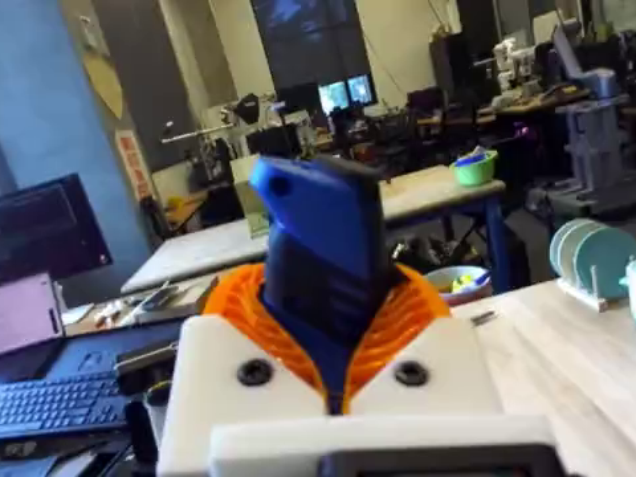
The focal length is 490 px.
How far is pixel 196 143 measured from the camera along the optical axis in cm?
461.2

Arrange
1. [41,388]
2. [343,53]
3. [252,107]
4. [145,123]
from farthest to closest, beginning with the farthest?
[343,53] → [252,107] → [145,123] → [41,388]

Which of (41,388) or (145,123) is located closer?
(41,388)

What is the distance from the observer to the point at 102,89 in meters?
2.62

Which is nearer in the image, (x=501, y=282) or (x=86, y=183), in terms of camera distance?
(x=501, y=282)

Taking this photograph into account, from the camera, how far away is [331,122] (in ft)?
16.14

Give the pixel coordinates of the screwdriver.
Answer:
[322, 259]

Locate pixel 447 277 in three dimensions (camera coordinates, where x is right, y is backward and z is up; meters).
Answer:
(0.286, -1.068, -0.086)

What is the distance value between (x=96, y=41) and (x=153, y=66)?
154.3 centimetres

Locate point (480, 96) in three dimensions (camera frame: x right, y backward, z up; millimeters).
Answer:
(1598, -4723, 1404)

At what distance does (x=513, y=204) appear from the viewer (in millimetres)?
3381

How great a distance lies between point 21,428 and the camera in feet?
2.95

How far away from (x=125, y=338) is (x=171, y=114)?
11.714 feet

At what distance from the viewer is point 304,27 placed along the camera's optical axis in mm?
5230

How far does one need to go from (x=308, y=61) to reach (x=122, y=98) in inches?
111.56

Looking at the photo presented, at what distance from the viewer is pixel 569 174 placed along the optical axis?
3539 millimetres

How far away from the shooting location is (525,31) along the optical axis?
447.7 centimetres

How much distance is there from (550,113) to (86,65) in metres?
3.08
